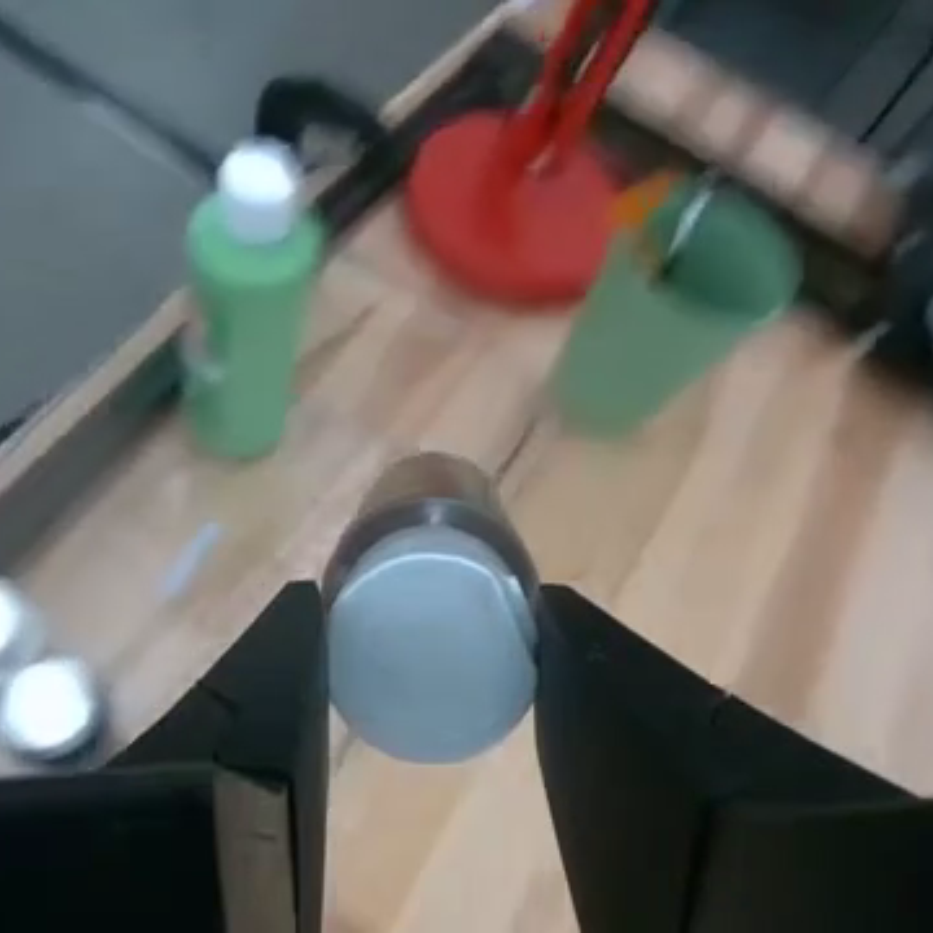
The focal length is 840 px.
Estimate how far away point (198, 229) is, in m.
0.313
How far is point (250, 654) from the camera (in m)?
0.081
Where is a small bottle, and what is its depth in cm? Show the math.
Pixel: (255, 234)
Edges: (196, 298), (308, 300)
Apparent span = sqrt((308 - 196)^2 + (300 - 298)^2) = 112 px
Physical span: about 4.3 cm
Depth = focal length * physical span / apparent span = 840 * 4.3 / 112 = 32.2 cm
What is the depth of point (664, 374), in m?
0.407
